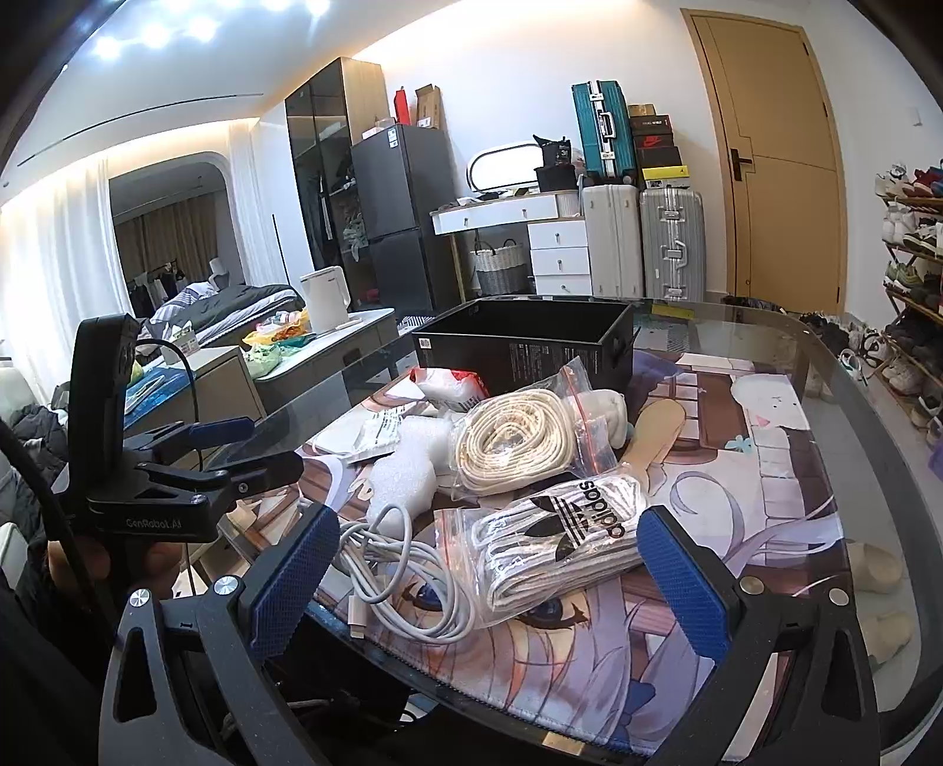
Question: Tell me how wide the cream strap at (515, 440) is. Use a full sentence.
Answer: A gripper closing on the cream strap at (515, 440) needs an opening of about 7.8 centimetres.

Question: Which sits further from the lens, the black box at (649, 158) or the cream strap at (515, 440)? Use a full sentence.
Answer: In this photo, of the cream strap at (515, 440) and the black box at (649, 158), the more distant one is the black box.

